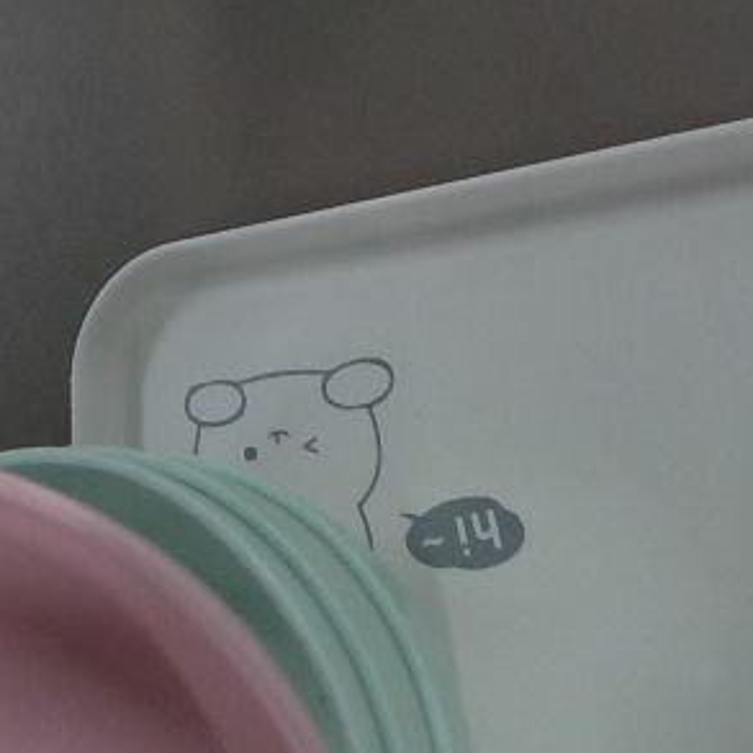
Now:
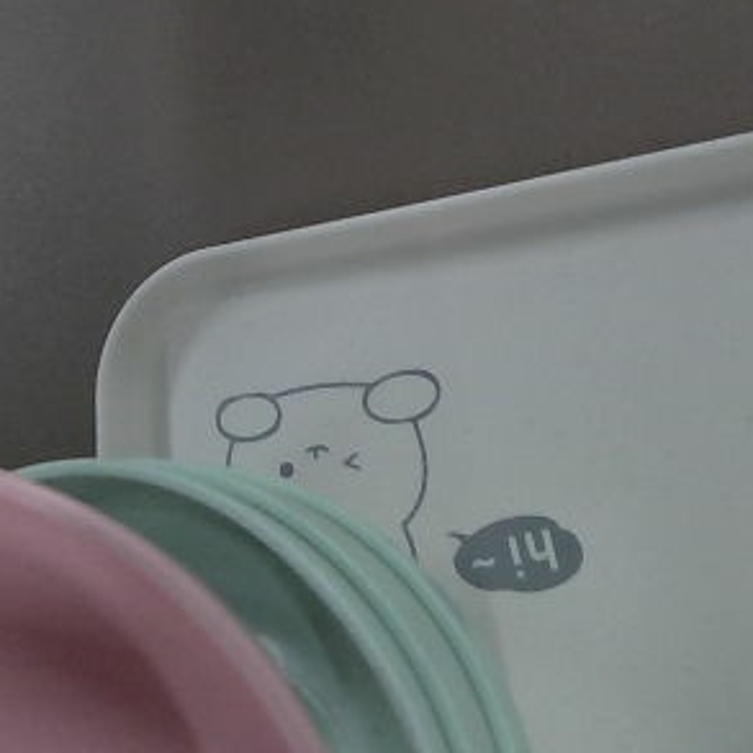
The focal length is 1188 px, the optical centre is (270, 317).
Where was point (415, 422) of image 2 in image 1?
[370, 408]
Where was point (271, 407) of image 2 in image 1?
[236, 393]
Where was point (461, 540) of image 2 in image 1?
[412, 520]
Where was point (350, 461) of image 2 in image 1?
[310, 445]
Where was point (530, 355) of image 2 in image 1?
[477, 345]
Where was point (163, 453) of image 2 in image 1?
[135, 440]
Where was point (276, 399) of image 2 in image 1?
[241, 386]
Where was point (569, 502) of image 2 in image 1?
[512, 484]
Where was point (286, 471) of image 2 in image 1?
[250, 455]
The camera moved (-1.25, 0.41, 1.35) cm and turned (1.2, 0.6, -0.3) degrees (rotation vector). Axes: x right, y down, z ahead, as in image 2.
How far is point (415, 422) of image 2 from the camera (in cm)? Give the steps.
Match in image 1: (370, 408)
Lens distortion: small
With the camera's turn undone = (370, 408) rotated by (-1.2, -0.6, 0.3) degrees = (357, 433)
Disparity in x = 357 - 415 = -58 px
Pixels from centre = 357 - 270 = 87 px
Depth = (focal length * move right - pixels from centre * move ahead) / disparity = (1188 * (-1.25) - 87 * 1.35) / (-58) = (-1485 - 117.45) / (-58) = -1602.45 / (-58) = 27.6 cm
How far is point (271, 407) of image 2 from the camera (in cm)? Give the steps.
Match in image 1: (236, 393)
Lens distortion: small
With the camera's turn undone = (236, 393) rotated by (-1.2, -0.6, 0.3) degrees = (223, 418)
Disparity in x = 223 - 271 = -48 px
Pixels from centre = 223 - 270 = -47 px
Depth = (focal length * move right - pixels from centre * move ahead) / disparity = (1188 * (-1.25) - (-47) * 1.35) / (-48) = (-1485 - (-63.45)) / (-48) = -1421.55 / (-48) = 29.6 cm
